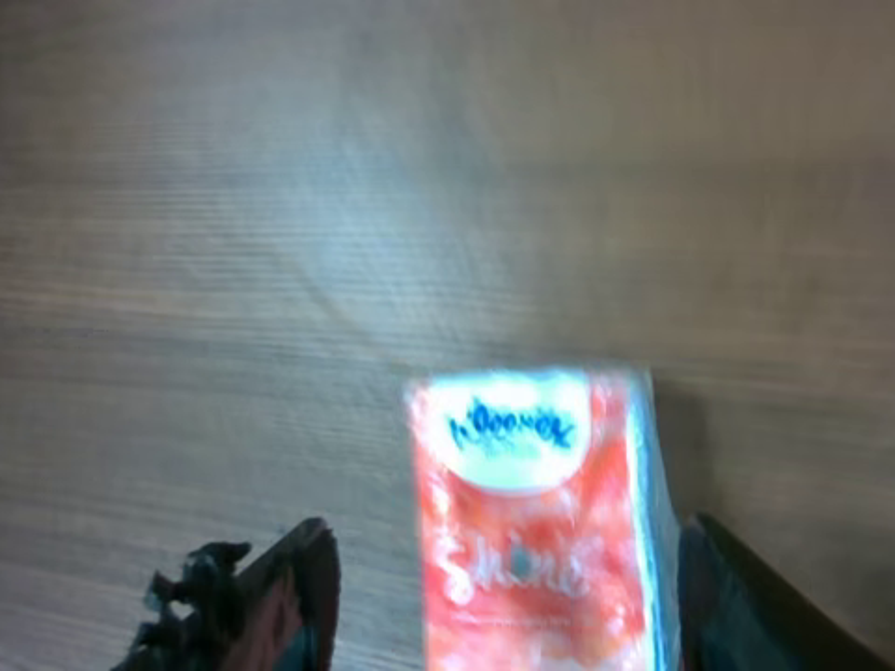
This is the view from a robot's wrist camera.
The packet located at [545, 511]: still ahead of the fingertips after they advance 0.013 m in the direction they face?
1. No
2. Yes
2. Yes
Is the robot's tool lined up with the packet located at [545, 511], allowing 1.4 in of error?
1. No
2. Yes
2. Yes
